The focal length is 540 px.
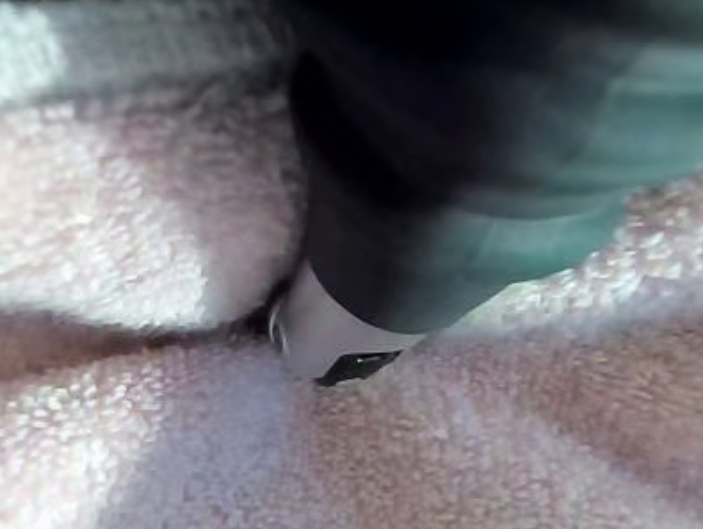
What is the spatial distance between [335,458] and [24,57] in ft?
0.258

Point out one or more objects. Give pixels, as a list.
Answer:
- towel (96,492)

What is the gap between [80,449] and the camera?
82mm

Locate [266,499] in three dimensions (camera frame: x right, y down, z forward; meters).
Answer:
(-0.014, 0.039, 0.088)

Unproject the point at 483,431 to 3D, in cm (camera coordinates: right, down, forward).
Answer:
(2.3, 2.9, 9.5)

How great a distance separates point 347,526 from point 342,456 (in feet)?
0.035

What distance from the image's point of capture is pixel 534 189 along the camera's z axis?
0.064m

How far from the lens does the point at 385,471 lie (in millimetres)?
93

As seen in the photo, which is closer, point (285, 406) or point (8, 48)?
point (8, 48)

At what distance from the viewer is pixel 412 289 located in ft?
0.235

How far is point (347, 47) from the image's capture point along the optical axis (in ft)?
0.204

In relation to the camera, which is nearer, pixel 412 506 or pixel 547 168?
pixel 547 168

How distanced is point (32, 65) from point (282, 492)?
76mm

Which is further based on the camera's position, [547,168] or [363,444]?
[363,444]

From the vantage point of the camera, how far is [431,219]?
69 mm

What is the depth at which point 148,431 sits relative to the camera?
0.284ft

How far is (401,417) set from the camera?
9.7cm

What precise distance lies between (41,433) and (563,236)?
81 mm
